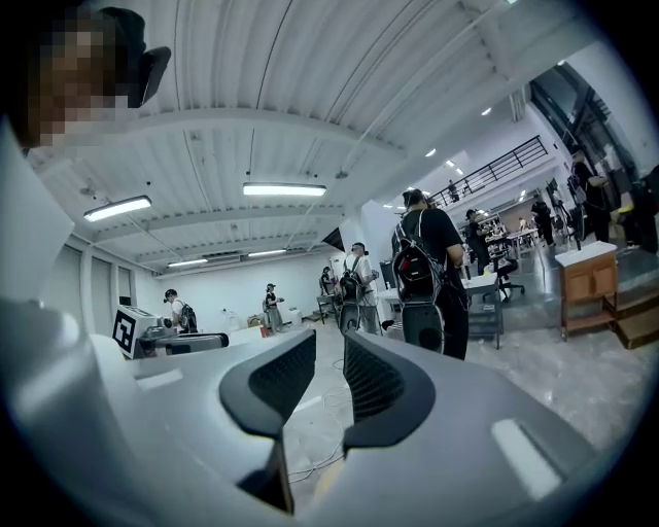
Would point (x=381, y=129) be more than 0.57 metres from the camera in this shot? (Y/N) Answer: Y
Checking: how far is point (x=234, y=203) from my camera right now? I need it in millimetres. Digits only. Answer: 1958
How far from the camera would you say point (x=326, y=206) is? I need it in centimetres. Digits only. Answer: 283.9
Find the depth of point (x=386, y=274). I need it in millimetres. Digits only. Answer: 2511
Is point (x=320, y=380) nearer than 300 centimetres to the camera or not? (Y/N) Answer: Y
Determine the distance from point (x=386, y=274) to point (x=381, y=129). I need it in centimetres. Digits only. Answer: 206.2
